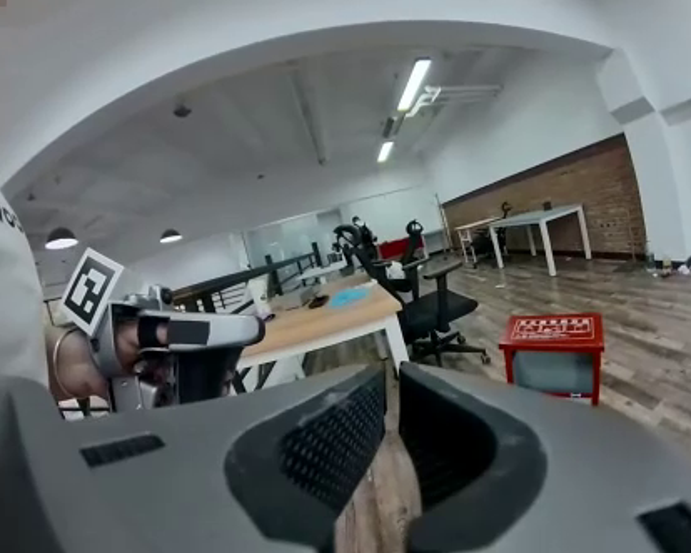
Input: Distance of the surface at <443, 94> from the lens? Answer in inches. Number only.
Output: 114.5
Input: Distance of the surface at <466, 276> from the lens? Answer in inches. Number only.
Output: 147.9
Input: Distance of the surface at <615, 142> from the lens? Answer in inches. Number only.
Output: 59.6
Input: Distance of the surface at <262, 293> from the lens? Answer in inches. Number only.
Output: 53.8
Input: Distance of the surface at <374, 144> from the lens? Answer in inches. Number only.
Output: 231.3
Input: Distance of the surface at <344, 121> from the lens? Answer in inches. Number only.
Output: 176.3
